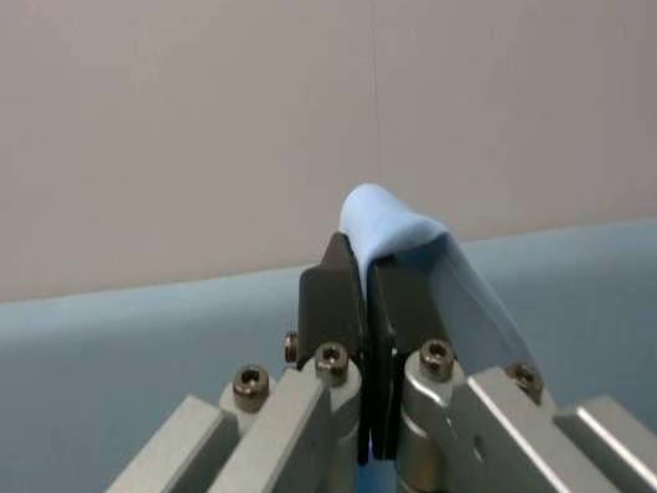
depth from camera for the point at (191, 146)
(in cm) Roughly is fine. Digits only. 73
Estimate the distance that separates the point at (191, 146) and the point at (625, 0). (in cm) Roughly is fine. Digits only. 80
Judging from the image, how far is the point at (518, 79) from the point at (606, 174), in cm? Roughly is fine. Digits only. 22
